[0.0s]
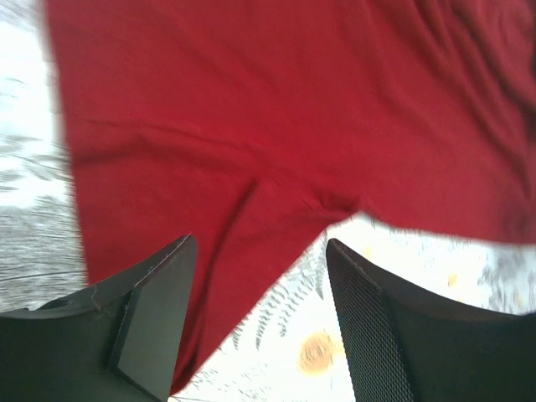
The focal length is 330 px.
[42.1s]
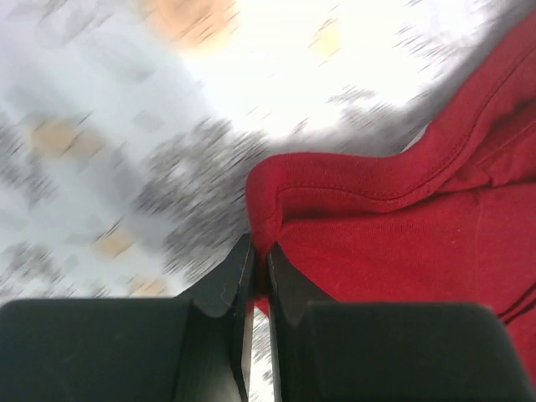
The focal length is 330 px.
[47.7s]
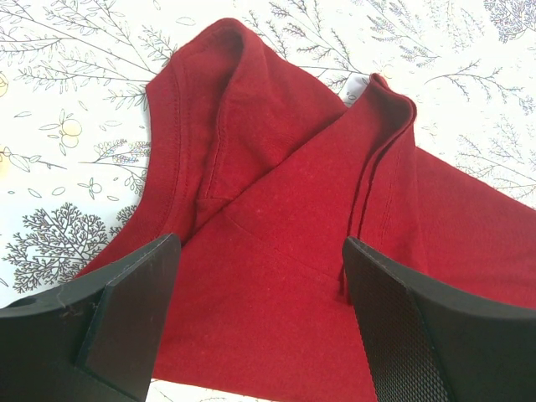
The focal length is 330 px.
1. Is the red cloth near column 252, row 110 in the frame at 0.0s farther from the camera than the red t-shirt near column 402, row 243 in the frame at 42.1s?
yes
